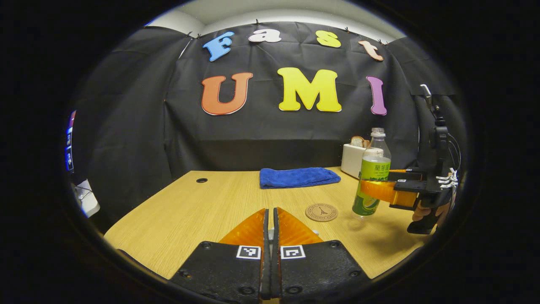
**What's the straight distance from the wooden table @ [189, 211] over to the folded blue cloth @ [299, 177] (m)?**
Around 0.417 m.

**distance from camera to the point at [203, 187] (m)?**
Around 0.462 m.

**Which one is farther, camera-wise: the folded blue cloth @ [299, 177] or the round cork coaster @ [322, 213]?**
The folded blue cloth.

